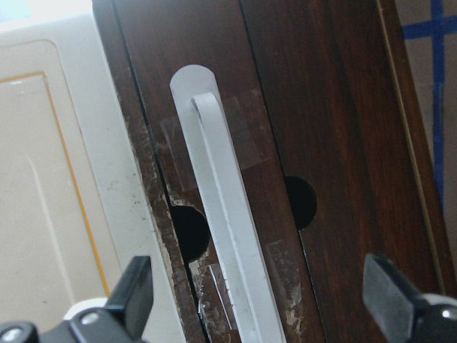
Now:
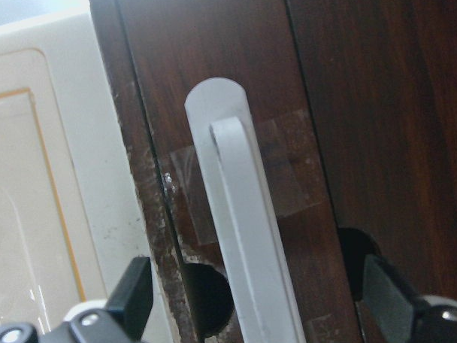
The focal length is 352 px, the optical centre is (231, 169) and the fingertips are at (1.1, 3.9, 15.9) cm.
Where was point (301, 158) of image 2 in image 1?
[256, 125]
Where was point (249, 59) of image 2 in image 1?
[217, 51]
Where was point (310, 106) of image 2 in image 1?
[262, 87]
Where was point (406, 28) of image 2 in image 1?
[327, 31]
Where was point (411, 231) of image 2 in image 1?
[335, 177]
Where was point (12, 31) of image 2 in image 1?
[26, 26]
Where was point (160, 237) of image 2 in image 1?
[153, 186]
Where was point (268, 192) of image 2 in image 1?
[234, 150]
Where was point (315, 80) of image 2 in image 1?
[265, 67]
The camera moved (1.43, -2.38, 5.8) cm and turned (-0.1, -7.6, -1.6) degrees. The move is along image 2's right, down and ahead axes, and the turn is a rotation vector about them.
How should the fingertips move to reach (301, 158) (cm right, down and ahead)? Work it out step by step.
Same point in image 1: (256, 125)
Lens distortion: small
Corrected for the turn = (256, 125) rotated by (0.1, 7.6, 1.6) degrees = (305, 125)
Shift in y = 125 - 158 = -33 px
Pixels from centre = 125 - 169 = -44 px
Depth = (focal length * move down - pixels from centre * move ahead) / shift = (352 * (-2.38) - (-44) * 5.8) / (-33) = (-837.76 - (-255.2)) / (-33) = -582.56 / (-33) = 17.7 cm
Right of the camera = (x - centre x) * depth / focal length = (301 - 231) * 17.7 / 352 = 3.5 cm
Down from the camera = (y - centre y) * depth / focal length = (158 - 169) * 17.7 / 352 = -0.6 cm
Offset = (right, down, depth) - fingertips = (3.5, -0.6, 17.7) - (1.1, 3.9, 15.9) = (2.4, -4.5, 1.8) cm
Is that point where the fingertips would close? no
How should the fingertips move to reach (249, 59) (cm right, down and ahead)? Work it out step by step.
Same point in image 1: (217, 51)
Lens distortion: small
Corrected for the turn = (217, 51) rotated by (0.1, 7.6, 1.6) degrees = (267, 50)
Shift in x = 267 - 249 = 18 px
Pixels from centre = 267 - 231 = 36 px
Depth = (focal length * move right - pixels from centre * move ahead) / shift = (352 * 1.43 - 36 * 5.8) / 18 = (503.36 - 208.8) / 18 = 294.56 / 18 = 16.4 cm
Right of the camera = (x - centre x) * depth / focal length = (249 - 231) * 16.4 / 352 = 0.8 cm
Down from the camera = (y - centre y) * depth / focal length = (59 - 169) * 16.4 / 352 = -5.1 cm
Offset = (right, down, depth) - fingertips = (0.8, -5.1, 16.4) - (1.1, 3.9, 15.9) = (-0.3, -9.0, 0.5) cm
Is that point where the fingertips would close? no
